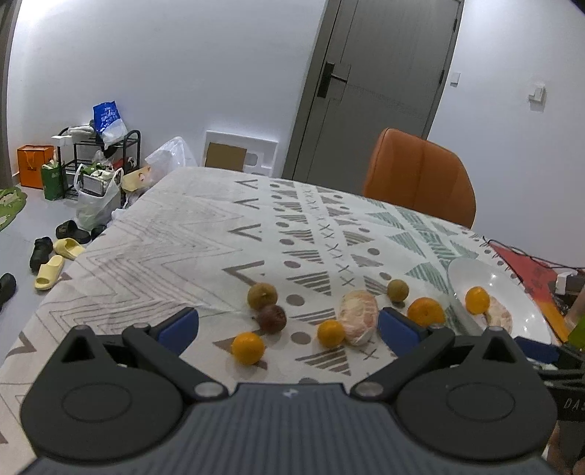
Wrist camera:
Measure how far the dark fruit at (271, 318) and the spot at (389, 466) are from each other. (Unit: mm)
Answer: Somewhere around 188 mm.
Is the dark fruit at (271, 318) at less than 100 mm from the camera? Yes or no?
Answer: no
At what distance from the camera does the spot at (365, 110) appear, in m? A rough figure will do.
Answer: It's 1.57 m away.
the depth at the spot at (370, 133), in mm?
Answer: The spot at (370, 133) sits about 1649 mm away.
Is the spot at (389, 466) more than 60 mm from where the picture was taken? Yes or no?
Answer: no
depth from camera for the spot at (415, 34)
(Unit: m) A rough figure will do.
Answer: Close to 1.28 m.
